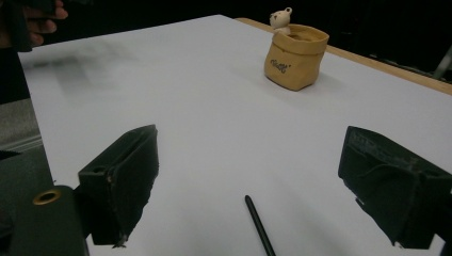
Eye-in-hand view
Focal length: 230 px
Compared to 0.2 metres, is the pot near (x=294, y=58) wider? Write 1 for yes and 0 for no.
0
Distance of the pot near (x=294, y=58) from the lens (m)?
Approximately 0.322 metres.
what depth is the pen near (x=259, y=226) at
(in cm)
Approximately 18.1 centimetres.
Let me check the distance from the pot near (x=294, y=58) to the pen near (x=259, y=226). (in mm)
Approximately 235 millimetres.
